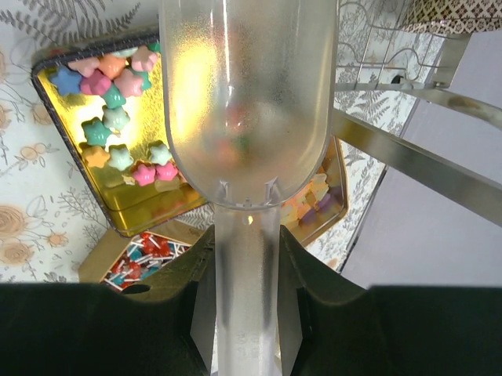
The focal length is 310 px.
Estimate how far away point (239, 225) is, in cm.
11.1
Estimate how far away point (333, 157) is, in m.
0.444
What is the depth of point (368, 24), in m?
0.391
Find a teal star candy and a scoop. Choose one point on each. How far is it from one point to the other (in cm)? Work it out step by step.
Teal star candy: at (96, 133), depth ≈ 27.4 cm
Scoop: at (249, 77), depth ≈ 9.3 cm
Gap in the image plane ≈ 13.9 cm
Depth gap = 27.4 − 9.3 = 18.1 cm
Straight-line distance = √(gap in the image plane² + depth gap²) = √(13.9² + 18.1²) = 22.8 cm
